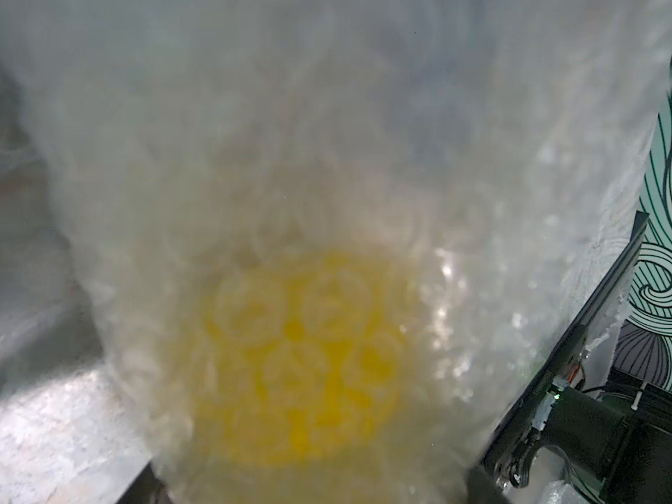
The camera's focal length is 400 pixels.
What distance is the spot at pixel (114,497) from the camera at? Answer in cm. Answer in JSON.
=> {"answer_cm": 11.9}
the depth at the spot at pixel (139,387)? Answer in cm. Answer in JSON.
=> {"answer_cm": 10.9}
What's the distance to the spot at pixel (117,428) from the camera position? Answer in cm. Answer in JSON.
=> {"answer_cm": 11.3}
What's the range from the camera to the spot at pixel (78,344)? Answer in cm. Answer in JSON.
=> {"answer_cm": 9.8}
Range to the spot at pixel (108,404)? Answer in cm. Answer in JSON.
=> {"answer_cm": 10.9}
